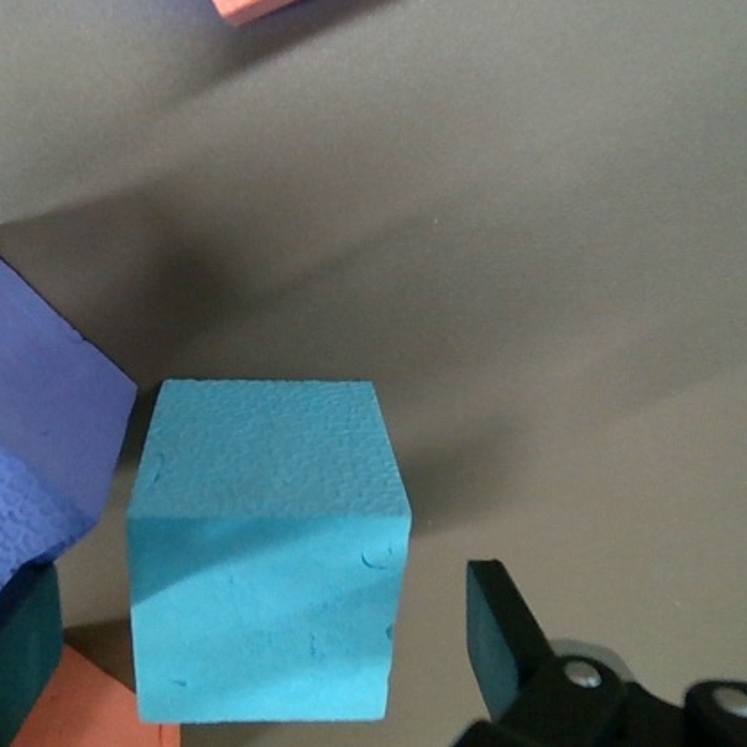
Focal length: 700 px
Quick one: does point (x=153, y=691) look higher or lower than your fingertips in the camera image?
Lower
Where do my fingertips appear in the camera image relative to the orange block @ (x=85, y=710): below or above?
Above
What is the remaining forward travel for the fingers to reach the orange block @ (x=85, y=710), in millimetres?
46 millimetres
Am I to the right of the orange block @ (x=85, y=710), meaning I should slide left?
Yes
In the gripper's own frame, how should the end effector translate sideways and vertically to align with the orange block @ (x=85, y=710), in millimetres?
Left 60 millimetres, then down 69 millimetres
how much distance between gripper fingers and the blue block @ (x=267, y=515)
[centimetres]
3.1 centimetres
